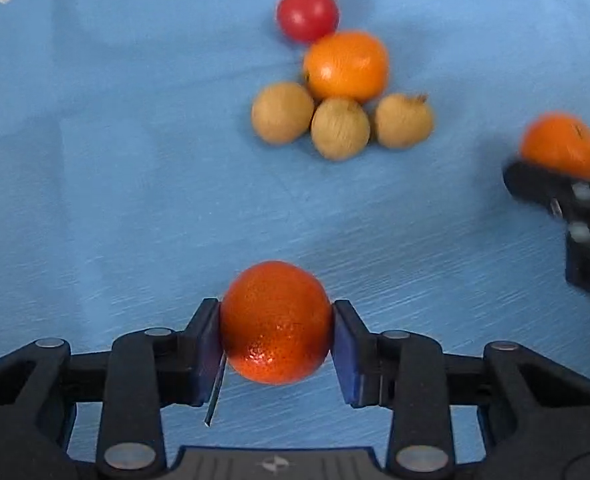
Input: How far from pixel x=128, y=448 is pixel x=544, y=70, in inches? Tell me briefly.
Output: Around 10.6 inches, point to point.
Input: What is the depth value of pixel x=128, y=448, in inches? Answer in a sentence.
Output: It's roughly 2.5 inches from the lens.
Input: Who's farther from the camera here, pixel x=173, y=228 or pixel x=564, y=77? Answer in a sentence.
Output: Pixel x=564, y=77 lies farther out.
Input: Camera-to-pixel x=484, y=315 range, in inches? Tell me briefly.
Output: 7.4 inches.
